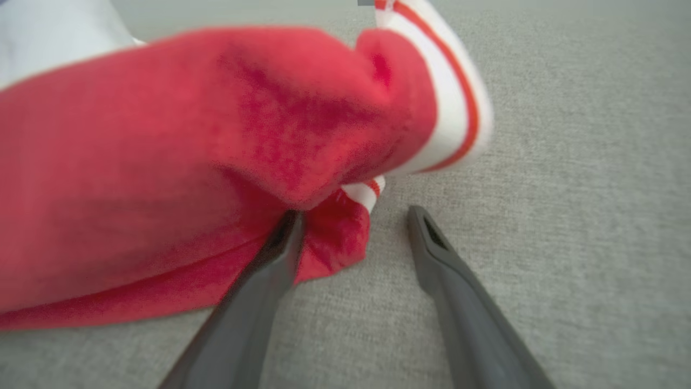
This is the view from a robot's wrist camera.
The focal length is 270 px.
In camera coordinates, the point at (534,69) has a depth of 14 cm.
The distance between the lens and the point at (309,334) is 8 cm.
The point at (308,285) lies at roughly 9 cm from the camera.
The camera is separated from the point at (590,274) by 8 cm.
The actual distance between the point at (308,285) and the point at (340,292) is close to 1 cm.
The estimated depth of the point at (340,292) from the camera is 8 cm.
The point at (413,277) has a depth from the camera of 8 cm.
